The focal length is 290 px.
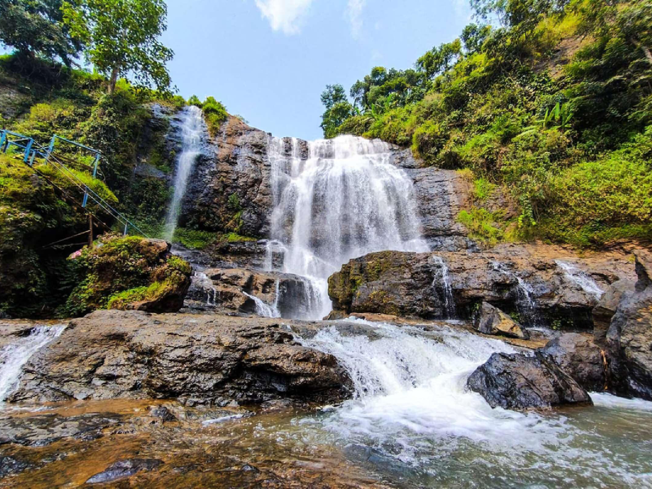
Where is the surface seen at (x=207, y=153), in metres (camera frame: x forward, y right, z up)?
(19.47, -7.90, 6.06)

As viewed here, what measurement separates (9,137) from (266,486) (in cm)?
1909

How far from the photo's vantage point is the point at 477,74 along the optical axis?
19.1m

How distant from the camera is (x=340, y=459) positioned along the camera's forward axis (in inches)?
104

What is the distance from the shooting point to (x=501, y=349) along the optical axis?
683cm

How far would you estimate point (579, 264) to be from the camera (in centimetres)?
1002

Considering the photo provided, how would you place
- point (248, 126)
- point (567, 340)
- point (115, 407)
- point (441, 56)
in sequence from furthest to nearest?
point (441, 56) > point (248, 126) > point (567, 340) > point (115, 407)

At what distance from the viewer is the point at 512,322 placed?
27.1ft

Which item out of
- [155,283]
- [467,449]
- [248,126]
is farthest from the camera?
[248,126]

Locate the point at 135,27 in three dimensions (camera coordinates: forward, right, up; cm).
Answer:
(1670, -1086, 1239)

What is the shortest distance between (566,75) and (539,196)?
890cm

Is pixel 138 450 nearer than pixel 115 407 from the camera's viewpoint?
Yes

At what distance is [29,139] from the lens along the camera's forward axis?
7.28 m

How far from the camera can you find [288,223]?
59.5ft

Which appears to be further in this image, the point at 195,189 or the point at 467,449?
the point at 195,189

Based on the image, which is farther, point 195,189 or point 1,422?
point 195,189

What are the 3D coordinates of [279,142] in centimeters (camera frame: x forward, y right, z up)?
(2168, -346, 759)

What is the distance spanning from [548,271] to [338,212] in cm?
1093

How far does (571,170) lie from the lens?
12742 mm

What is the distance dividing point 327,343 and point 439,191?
13540 mm

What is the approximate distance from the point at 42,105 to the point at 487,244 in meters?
24.4

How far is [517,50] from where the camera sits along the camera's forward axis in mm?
18563

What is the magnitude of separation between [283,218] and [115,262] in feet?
37.7
